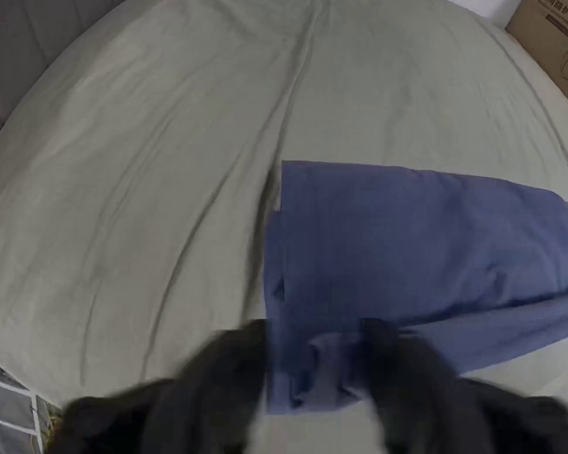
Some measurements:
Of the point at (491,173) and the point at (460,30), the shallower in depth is the point at (491,173).
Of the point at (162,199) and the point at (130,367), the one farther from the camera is the point at (162,199).
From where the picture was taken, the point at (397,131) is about 0.205 meters away.
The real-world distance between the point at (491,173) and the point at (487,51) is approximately 0.451 meters.
